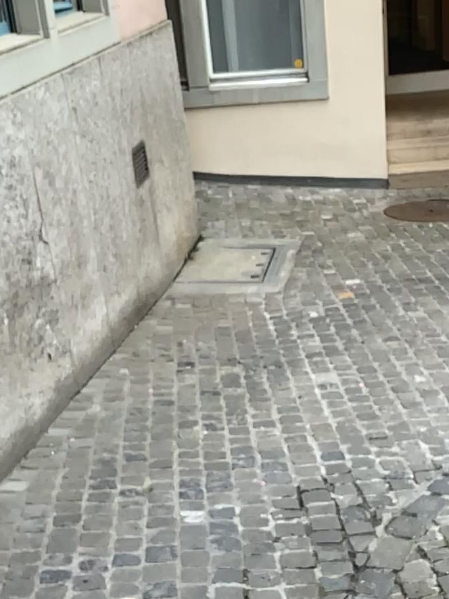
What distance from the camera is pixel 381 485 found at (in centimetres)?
381

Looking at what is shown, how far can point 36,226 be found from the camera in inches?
181

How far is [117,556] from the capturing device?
133 inches

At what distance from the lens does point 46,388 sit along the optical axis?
4.52 m

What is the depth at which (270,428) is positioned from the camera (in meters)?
4.37

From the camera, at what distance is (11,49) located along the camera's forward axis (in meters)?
4.77

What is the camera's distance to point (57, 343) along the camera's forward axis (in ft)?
15.5

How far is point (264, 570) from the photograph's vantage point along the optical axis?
326cm
